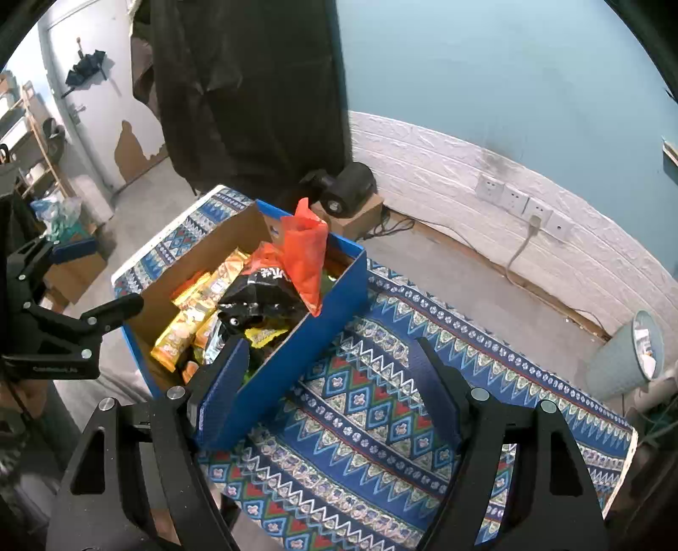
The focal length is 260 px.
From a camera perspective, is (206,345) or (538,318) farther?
(538,318)

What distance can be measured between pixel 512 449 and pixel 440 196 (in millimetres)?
785

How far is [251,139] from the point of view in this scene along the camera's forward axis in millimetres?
629

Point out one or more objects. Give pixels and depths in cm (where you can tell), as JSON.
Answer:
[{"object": "black bag", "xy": [258, 296], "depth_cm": 27.5}, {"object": "pale bin", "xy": [626, 356]}, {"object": "orange bag", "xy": [305, 250], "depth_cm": 24.3}, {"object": "blue patterned cloth", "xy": [381, 424], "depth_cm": 28.7}, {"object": "carton", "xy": [357, 220], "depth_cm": 91.9}, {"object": "blue-sided cardboard box", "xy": [339, 292], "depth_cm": 30.2}]

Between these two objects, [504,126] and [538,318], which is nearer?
[504,126]

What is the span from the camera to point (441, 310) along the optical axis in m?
0.353

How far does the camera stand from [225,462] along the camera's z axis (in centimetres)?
25.6

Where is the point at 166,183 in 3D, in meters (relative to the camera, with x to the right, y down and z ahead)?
(-1.219, -0.685, 1.620)

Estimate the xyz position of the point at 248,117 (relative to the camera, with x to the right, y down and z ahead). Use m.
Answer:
(-0.207, -0.414, 0.577)

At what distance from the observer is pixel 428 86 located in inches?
22.22

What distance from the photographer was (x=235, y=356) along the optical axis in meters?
0.096

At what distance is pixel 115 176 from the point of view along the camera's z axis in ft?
5.492

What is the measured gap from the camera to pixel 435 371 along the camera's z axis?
3.36 inches

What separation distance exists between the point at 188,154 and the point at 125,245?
0.997 metres

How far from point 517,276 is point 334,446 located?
856mm

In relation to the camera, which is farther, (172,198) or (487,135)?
(172,198)

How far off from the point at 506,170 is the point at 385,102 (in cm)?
43.1

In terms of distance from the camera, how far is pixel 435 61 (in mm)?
487
